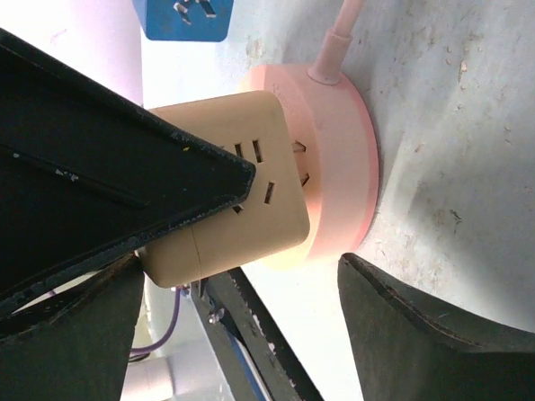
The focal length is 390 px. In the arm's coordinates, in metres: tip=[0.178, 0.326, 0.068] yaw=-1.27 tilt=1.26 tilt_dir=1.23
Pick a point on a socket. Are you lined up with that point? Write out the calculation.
Socket: pixel (252, 231)
Where the gripper would land if lowered straight down: (319, 249)
Offset right in the picture ≈ 0.018 m, ignoring height (the point only appears left of the landing spot because of the viewpoint)
Offset up in the picture ≈ 0.018 m
Picture right, in the arm's axes = (cos(yaw), sin(yaw)) = (cos(-1.27), sin(-1.27)) = (0.296, -0.955)
Picture up, in the arm's axes = (-sin(yaw), cos(yaw)) = (0.955, 0.296)
Move = offset right × picture right + offset up × picture up = 0.018 × (0.296, -0.955) + 0.018 × (0.955, 0.296) = (0.023, -0.012) m
New position = tip + move = (0.178, 0.326) + (0.023, -0.012) = (0.201, 0.314) m
Length of the move = √(0.023² + (-0.012)²) = 0.026 m
Lined up (within 0.02 m)? 0.026 ≥ 0.02, so no
